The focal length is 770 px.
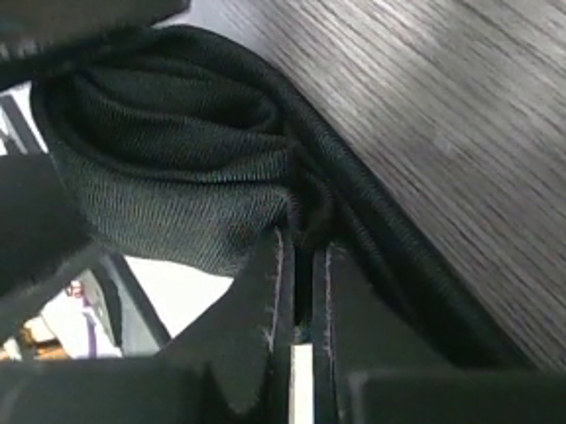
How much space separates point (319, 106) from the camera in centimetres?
14.4

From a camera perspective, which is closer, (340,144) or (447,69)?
(447,69)

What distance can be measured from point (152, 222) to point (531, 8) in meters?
0.090

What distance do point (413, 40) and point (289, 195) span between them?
0.141ft

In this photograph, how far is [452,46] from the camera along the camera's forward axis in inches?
4.03

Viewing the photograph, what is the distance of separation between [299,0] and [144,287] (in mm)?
283

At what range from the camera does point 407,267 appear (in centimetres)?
13.2

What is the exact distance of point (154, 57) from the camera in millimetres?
160

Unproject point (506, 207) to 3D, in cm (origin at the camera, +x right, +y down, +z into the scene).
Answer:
(3.1, -0.1, 10.6)

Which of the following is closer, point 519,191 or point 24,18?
point 519,191

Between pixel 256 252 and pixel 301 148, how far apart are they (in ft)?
0.093

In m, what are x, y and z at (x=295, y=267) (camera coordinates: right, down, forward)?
(0.002, 0.009, 0.129)

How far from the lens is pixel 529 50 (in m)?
0.090

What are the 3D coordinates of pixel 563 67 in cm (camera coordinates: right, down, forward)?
(3.2, -1.7, 8.6)

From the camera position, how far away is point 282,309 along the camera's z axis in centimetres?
10.4

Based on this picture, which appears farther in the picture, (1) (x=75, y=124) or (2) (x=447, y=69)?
(1) (x=75, y=124)

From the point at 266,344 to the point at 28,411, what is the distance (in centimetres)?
5.7

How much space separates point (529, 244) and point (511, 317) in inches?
0.62

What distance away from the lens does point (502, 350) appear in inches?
4.63

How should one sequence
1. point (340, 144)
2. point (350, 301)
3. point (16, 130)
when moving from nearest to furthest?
point (350, 301), point (340, 144), point (16, 130)

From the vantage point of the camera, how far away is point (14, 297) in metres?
0.177

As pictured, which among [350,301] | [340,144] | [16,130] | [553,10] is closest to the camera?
[553,10]

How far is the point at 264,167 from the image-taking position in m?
0.145
